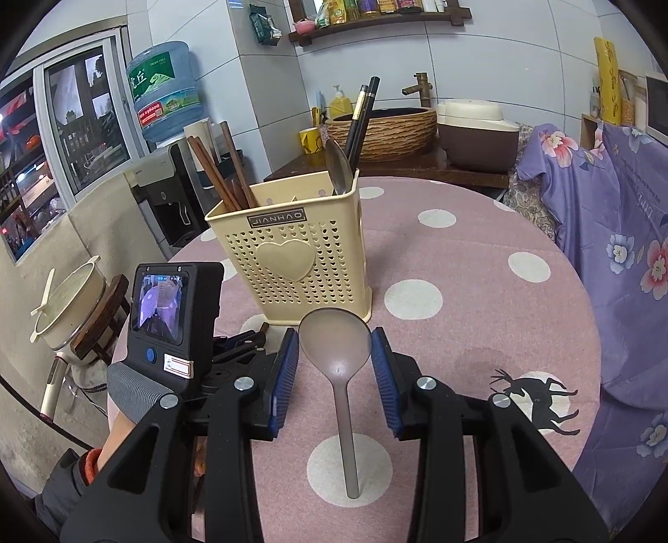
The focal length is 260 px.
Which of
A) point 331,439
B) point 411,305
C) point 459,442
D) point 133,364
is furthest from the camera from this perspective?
point 411,305

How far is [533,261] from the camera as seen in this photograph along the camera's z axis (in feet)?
0.965

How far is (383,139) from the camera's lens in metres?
0.658

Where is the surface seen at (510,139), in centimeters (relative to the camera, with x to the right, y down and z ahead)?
(43.3, -32.2, 46.3)

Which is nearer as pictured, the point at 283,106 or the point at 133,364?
the point at 133,364

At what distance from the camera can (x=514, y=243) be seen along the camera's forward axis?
0.333 m

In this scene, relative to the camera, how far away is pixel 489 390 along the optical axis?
7.34 inches

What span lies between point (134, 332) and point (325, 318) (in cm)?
14.5

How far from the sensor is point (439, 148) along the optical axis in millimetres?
771

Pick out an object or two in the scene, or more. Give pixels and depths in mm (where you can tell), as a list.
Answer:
- water dispenser (167, 109)
- basket (384, 125): 626 mm
- pot (67, 305)
- metal spoon (339, 167): 207 mm
- translucent grey spoon (336, 343): 123 mm

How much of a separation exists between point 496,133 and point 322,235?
0.556m

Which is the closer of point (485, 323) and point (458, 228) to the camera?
point (485, 323)

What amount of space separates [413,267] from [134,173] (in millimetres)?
1071

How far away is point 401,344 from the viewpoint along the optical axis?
0.253 meters

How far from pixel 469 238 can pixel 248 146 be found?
2.766 feet

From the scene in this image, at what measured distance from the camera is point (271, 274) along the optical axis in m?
0.254

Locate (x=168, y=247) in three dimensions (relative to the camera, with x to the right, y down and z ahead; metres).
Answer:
(-0.756, -0.101, 0.985)

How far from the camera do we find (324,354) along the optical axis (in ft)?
0.392
